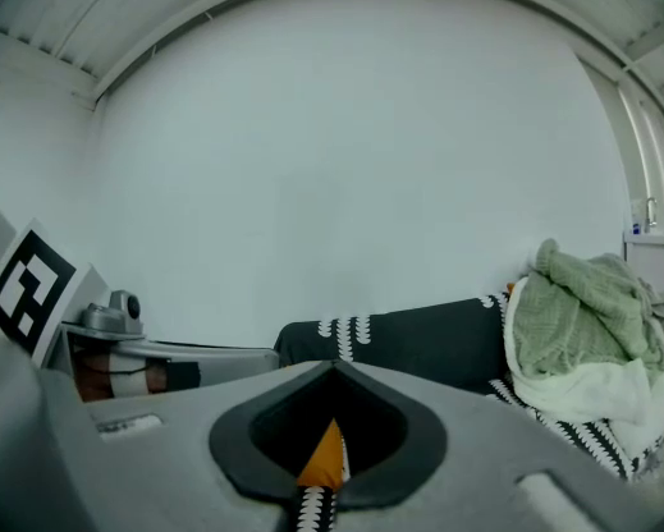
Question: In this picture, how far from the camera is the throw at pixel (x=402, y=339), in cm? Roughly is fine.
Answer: 58 centimetres.

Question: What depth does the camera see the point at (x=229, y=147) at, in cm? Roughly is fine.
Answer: 64 centimetres.

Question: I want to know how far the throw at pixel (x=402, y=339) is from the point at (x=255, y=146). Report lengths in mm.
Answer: 844 millimetres.

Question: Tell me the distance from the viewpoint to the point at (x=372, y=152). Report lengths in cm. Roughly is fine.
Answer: 59 centimetres.

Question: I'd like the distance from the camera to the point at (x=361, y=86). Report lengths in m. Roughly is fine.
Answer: 0.55 metres.

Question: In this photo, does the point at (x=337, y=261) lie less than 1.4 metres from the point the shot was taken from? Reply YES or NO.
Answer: YES.

